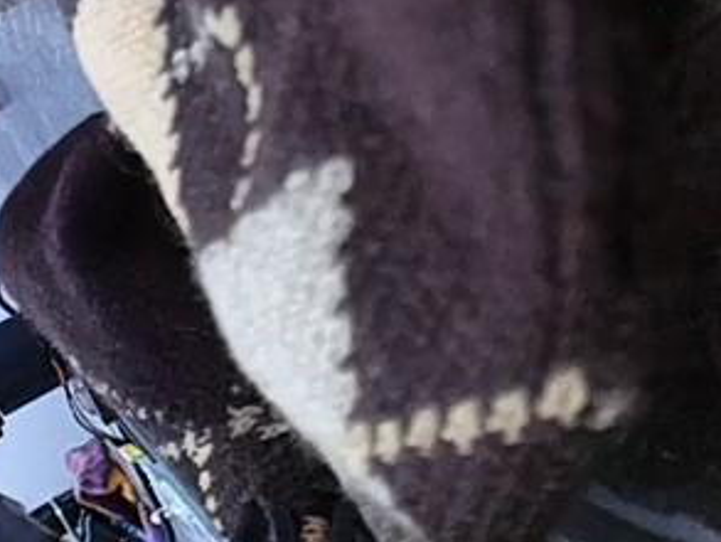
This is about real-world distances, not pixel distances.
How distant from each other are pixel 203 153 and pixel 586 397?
0.03 m

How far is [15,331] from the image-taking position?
558mm

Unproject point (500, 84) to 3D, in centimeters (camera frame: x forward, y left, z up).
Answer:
(5.0, -0.9, 1.1)

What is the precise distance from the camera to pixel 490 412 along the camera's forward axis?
57 mm

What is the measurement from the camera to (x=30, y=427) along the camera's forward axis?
68.4cm

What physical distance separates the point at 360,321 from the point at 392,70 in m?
0.02

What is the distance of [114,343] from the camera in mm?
103

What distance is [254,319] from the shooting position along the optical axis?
0.215ft

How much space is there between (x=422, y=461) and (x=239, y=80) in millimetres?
31

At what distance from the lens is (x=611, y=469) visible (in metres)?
0.08

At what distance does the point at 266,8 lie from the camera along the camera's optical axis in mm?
55

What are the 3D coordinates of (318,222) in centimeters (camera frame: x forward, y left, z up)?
(5.8, 0.3, 0.3)

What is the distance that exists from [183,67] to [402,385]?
3.0 cm

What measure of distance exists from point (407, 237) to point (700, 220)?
2.1 cm

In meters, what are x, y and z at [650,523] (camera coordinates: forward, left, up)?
(0.082, -0.030, -0.026)

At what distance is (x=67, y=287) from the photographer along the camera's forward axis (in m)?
0.11

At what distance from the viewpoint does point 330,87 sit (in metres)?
0.05

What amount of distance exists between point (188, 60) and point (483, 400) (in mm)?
34
